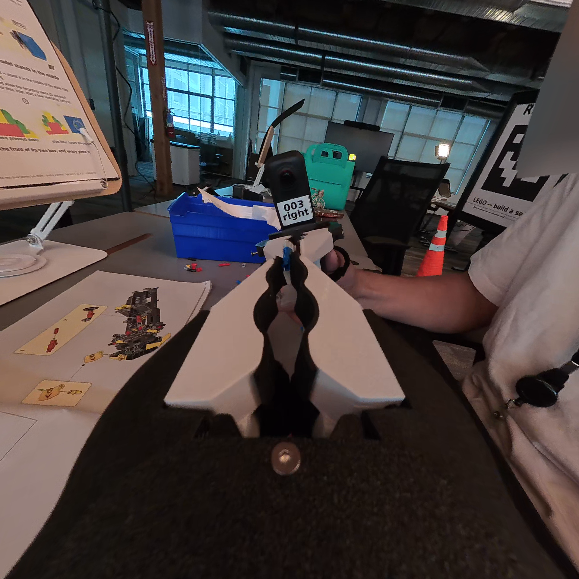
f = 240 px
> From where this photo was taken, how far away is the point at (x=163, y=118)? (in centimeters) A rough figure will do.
363 centimeters
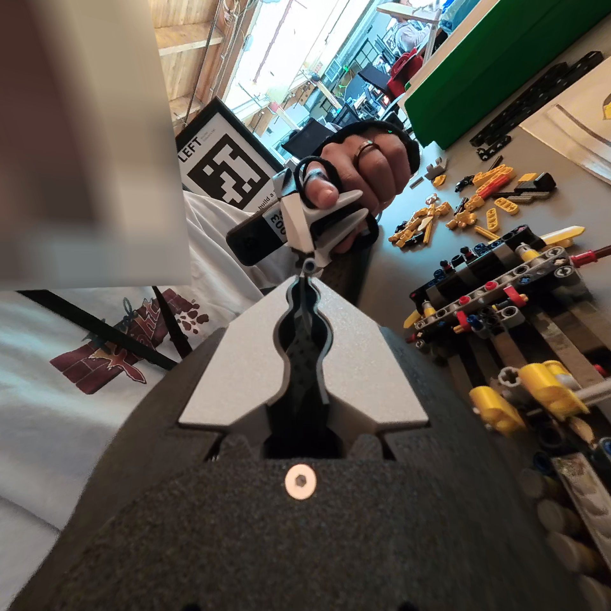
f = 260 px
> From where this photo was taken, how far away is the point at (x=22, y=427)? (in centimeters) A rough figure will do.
21 centimeters
